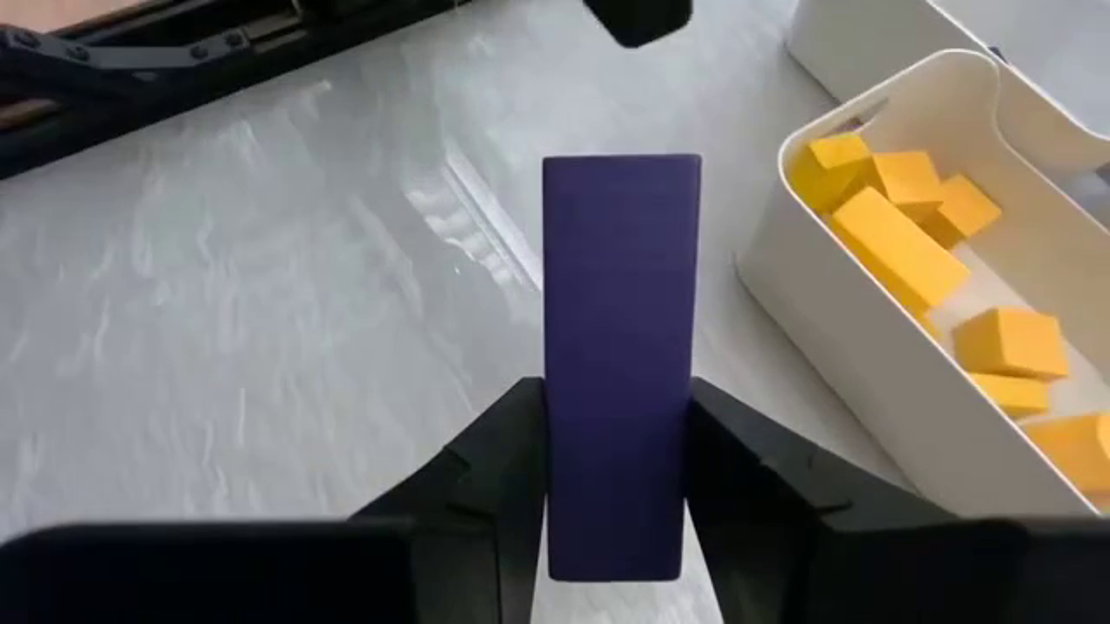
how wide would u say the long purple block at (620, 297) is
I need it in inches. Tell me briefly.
To grasp the long purple block at (620, 297), the gripper must open about 0.9 inches.
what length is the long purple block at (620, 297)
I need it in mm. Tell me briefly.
End to end, the long purple block at (620, 297) spans about 72 millimetres.
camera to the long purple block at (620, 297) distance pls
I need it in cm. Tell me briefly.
The long purple block at (620, 297) lies at roughly 9.2 centimetres from the camera.
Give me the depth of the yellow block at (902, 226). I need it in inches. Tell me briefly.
Looking through the camera, the yellow block at (902, 226) is about 10.4 inches away.
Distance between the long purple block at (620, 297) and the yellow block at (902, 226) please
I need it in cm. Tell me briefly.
From the long purple block at (620, 297) to the yellow block at (902, 226) it is 23.5 centimetres.
